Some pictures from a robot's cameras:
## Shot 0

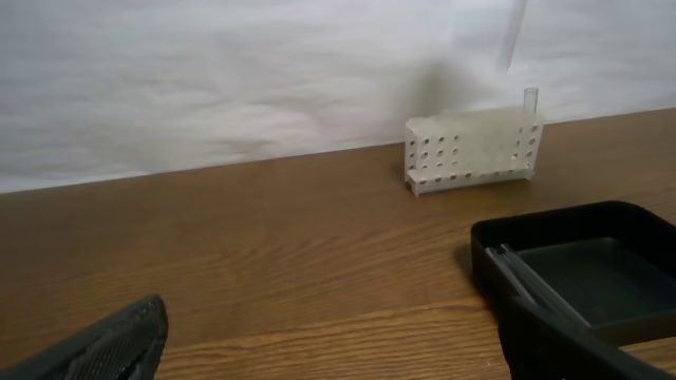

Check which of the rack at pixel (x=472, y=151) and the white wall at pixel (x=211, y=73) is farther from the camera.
The white wall.
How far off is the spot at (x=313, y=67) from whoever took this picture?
56.2 centimetres.
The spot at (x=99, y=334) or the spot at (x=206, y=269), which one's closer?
The spot at (x=99, y=334).
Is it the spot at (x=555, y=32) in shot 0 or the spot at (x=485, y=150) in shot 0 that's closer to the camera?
The spot at (x=485, y=150) in shot 0.
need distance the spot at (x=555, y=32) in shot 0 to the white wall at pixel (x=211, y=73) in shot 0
58.5 centimetres.
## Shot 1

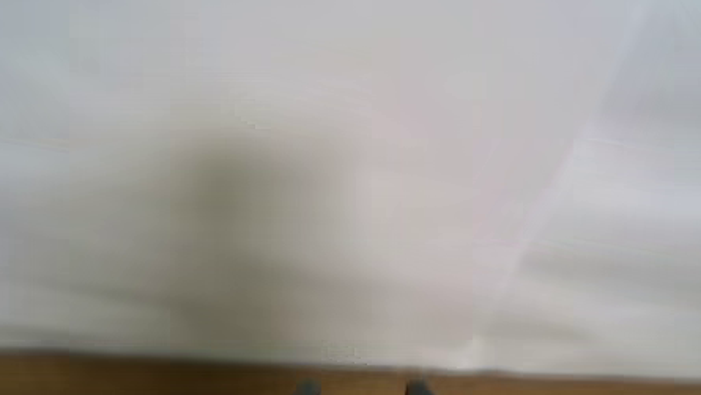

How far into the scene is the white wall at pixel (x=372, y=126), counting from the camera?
29.8 centimetres.
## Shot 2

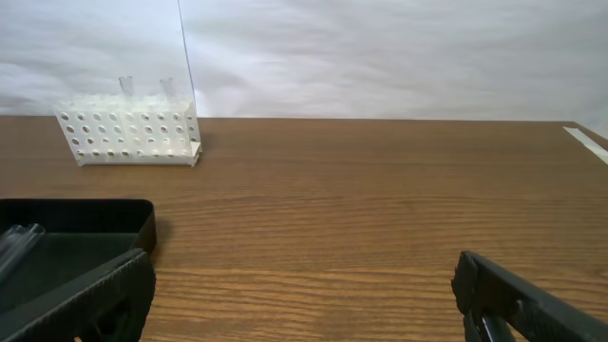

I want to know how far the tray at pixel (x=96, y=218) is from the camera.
33.2 centimetres.
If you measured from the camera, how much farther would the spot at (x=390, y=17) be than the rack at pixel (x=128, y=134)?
8.6 centimetres.
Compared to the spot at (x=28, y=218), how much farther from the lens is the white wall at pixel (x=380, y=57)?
23.5 centimetres.
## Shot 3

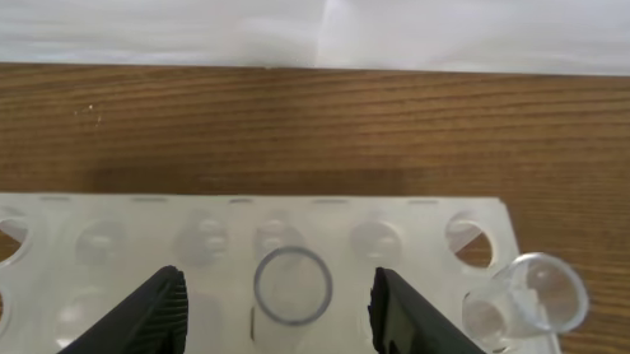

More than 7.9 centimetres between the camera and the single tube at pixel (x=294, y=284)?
Yes.
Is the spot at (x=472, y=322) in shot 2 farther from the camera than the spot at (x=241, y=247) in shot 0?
No.
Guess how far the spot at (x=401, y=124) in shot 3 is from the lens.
27.4 centimetres.
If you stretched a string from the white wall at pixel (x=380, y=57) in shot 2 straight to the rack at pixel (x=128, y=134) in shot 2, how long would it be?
43.9 centimetres.
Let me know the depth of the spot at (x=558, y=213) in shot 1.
34.8 centimetres.
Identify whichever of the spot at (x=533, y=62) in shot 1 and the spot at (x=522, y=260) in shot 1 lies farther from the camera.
The spot at (x=522, y=260) in shot 1.
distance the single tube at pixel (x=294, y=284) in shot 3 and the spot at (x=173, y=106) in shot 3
17.6 centimetres.
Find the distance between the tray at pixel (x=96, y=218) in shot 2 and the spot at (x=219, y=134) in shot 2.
26.7 centimetres.
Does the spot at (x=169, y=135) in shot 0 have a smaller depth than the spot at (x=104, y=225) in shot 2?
No.
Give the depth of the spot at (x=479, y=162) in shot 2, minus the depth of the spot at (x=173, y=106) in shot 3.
23.0 centimetres.
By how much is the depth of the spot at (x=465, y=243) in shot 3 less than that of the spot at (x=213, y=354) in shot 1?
33.0 centimetres.
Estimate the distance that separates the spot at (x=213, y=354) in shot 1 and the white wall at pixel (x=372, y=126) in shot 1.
29.7 centimetres.
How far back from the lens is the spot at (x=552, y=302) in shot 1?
42.3 centimetres.
